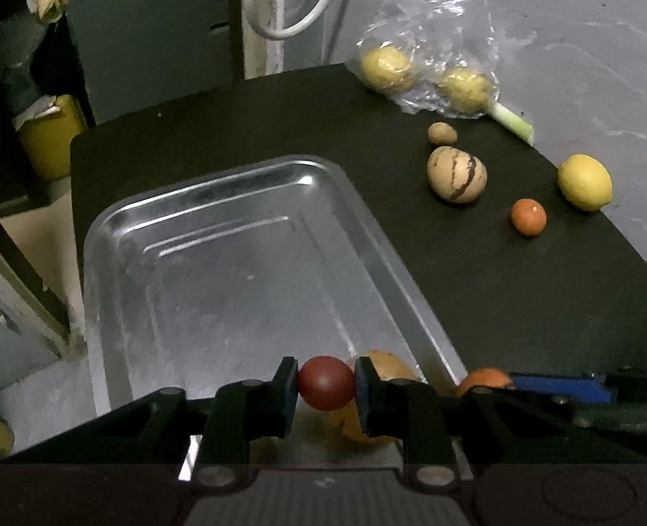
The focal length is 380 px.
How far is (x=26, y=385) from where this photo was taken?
839mm

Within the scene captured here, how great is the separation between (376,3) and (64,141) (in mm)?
1357

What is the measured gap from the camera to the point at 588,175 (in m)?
0.292

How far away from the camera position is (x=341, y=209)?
0.279 metres

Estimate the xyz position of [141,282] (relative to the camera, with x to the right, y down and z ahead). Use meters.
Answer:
(-0.126, 0.013, 0.237)

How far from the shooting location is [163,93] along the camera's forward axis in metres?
0.950

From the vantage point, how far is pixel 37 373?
0.871 m

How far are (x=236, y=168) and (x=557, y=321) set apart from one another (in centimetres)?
27.9

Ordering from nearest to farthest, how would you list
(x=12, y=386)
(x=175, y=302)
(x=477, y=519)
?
(x=477, y=519) < (x=175, y=302) < (x=12, y=386)

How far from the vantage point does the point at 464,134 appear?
380mm

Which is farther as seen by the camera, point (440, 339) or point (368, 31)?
point (368, 31)

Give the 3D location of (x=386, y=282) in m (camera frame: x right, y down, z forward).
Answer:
(0.041, 0.013, 0.241)

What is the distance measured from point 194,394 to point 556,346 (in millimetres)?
247

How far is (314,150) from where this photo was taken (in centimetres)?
33.6

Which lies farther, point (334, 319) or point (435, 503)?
point (334, 319)

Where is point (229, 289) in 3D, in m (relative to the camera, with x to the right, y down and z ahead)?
(-0.062, 0.017, 0.241)

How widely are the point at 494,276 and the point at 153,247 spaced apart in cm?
25.6

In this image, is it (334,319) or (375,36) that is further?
(375,36)

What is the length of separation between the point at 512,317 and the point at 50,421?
1155mm

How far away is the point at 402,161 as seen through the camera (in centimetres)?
33.7

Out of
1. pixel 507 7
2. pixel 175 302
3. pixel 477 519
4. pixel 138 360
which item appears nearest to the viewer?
pixel 477 519

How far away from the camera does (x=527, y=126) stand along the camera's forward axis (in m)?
0.377

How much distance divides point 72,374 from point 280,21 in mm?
1063
